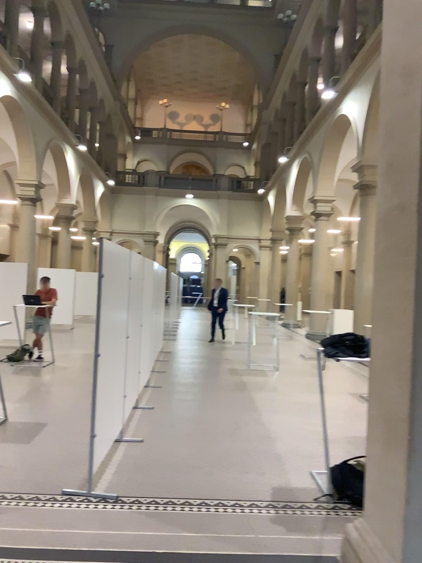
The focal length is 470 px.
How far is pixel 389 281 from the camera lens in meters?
2.52

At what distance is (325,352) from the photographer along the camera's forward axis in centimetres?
364

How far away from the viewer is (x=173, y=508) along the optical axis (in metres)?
3.33

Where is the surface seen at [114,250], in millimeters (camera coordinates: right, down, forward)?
(-803, -206, 3924)

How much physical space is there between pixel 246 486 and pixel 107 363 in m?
1.51

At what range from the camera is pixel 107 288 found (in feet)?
12.5

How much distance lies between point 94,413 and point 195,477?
3.30ft

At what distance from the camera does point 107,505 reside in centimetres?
333

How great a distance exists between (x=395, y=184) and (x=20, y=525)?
10.2 feet

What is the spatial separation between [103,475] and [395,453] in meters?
2.46

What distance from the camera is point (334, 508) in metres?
3.39

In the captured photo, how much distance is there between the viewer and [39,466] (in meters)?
3.96

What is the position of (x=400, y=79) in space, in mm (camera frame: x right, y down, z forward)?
(1035, -1068, 2553)

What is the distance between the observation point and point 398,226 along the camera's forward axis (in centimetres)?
246

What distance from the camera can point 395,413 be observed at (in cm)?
237

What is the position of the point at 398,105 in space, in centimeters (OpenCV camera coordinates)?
(102, -92, 254)

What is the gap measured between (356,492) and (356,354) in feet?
3.37
